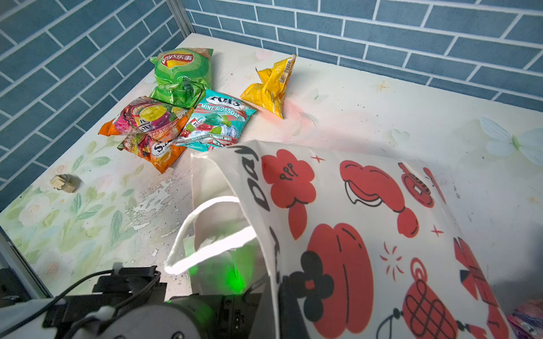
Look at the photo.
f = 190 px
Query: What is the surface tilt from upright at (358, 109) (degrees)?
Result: 90
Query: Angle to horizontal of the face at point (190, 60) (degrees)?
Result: 22
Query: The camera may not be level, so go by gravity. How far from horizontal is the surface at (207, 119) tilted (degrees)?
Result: 8
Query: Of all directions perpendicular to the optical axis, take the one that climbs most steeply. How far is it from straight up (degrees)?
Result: 59
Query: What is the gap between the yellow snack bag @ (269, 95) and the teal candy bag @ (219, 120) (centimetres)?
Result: 1.2
